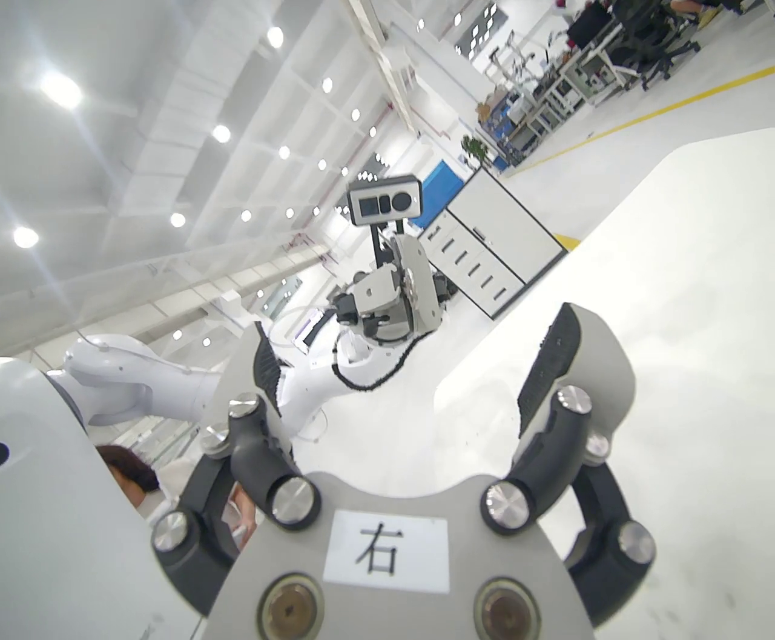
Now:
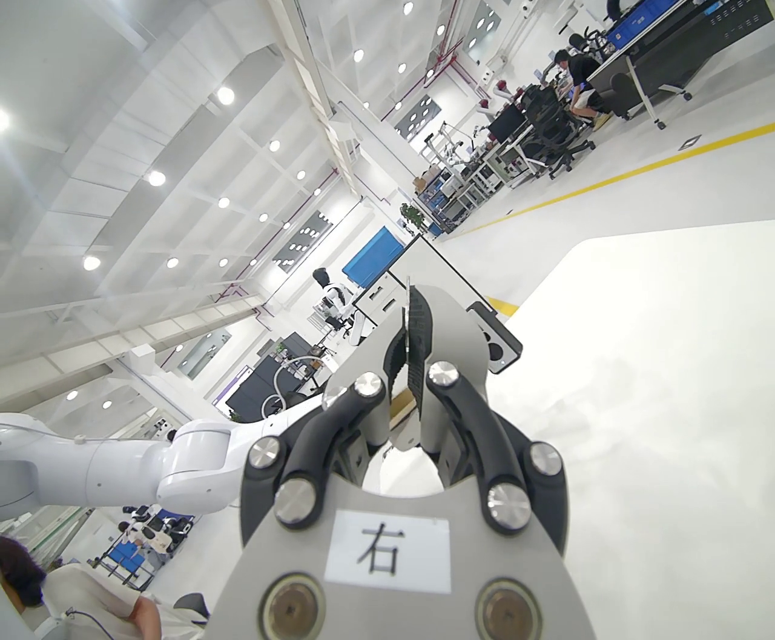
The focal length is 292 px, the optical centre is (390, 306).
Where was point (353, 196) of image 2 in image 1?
[410, 133]
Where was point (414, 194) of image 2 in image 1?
[477, 124]
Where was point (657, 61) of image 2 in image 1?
out of view
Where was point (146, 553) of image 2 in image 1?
hidden
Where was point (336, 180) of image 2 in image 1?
[392, 116]
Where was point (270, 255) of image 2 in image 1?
[331, 203]
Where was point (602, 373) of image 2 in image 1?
[677, 296]
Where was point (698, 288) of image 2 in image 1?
out of view
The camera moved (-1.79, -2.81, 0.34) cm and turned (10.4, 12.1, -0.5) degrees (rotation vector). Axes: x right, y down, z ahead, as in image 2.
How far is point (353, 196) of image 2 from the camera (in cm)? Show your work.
Match in image 1: (410, 133)
Lens distortion: small
With the camera's turn undone = (410, 133) rotated by (-10.4, -12.1, 0.5) degrees = (350, 197)
Disparity in x = 350 - 353 = -3 px, too small to triangulate
Depth by eye ≈ 711.4 cm
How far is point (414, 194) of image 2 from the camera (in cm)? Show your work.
Match in image 1: (477, 124)
Lens distortion: small
With the camera's turn undone = (477, 124) rotated by (-10.4, -12.1, 0.5) degrees = (409, 196)
Disparity in x = 409 - 414 = -5 px, too small to triangulate
Depth by eye ≈ 668.6 cm
